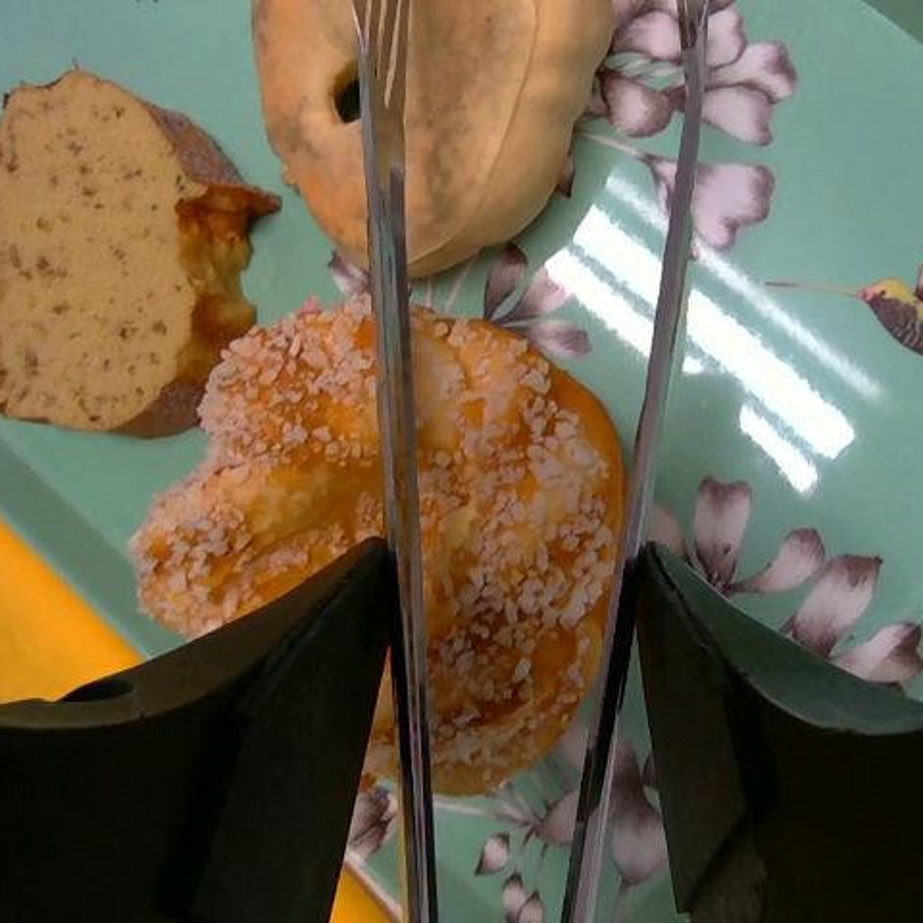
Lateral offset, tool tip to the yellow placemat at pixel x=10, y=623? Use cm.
Left 18.8 centimeters.

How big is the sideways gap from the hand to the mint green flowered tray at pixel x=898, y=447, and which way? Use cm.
Right 10.7 centimeters.

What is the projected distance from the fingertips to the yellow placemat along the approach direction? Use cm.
Approx. 4.5 centimeters.

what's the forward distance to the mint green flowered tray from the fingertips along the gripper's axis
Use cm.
Approx. 6.1 centimeters.

